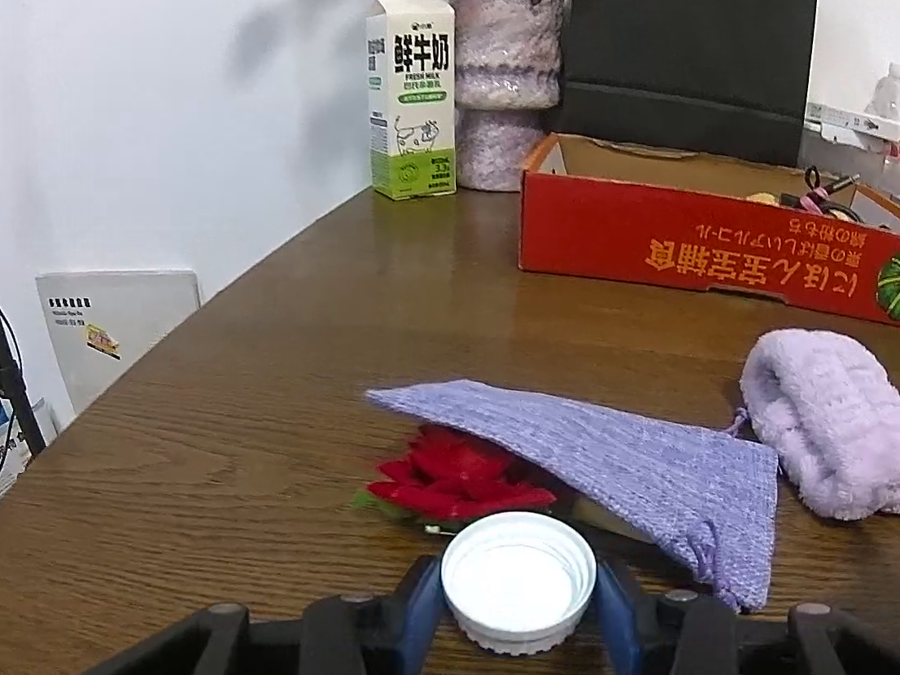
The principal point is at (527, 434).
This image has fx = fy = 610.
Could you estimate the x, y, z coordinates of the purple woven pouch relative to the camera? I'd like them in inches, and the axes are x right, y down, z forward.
1.0, 0.6, 7.2
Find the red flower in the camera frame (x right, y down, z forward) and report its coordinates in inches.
-0.8, 0.6, 6.9
